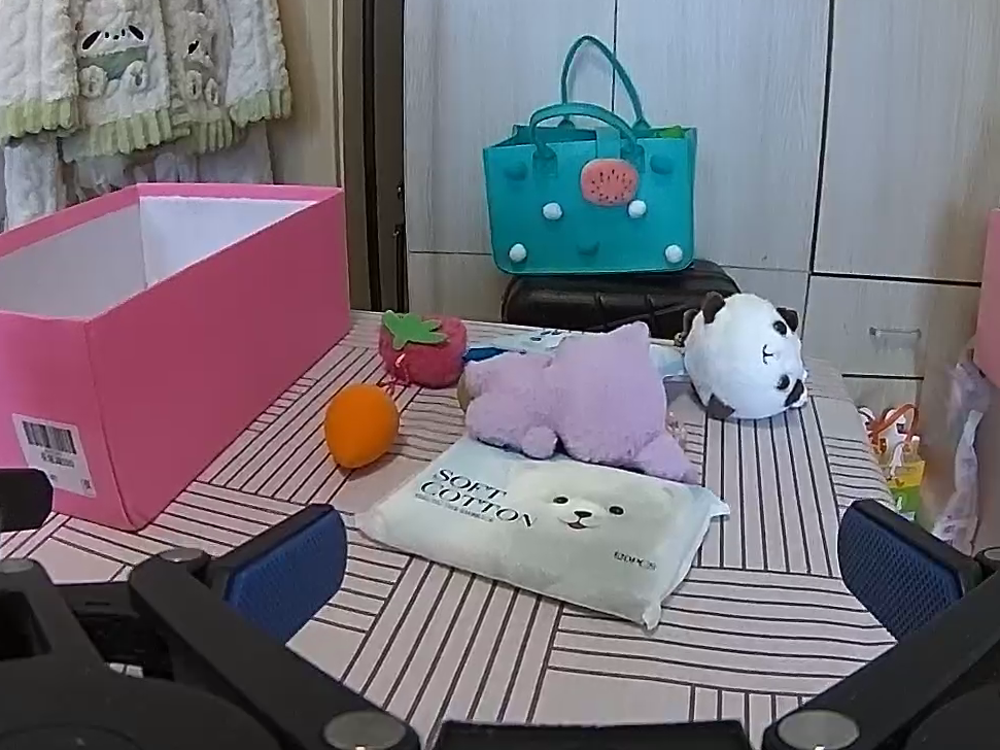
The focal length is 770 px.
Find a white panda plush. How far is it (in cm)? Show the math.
Location: (744, 354)
Endpoints: (745, 294), (745, 417)
Span in pixels = 417 - 294 = 123 px
True span ≈ 7.0 cm
Depth = focal length · true span / span in pixels = 770 · 7.0 / 123 = 43.8 cm
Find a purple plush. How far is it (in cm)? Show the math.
Location: (595, 397)
Endpoints: (481, 440), (665, 401)
Span in pixels = √((665 - 481)² + (440 - 401)²) = 188 px
True span ≈ 9.1 cm
Depth = focal length · true span / span in pixels = 770 · 9.1 / 188 = 37.3 cm
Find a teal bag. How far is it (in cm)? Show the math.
Location: (607, 197)
Endpoints: (483, 155), (695, 155)
Span in pixels = 695 - 483 = 212 px
True span ≈ 28.8 cm
Depth = focal length · true span / span in pixels = 770 · 28.8 / 212 = 104.6 cm
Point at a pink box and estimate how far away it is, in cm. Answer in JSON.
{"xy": [103, 345], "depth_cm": 27.6}
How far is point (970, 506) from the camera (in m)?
1.18
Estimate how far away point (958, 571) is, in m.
0.09
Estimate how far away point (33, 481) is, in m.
0.18
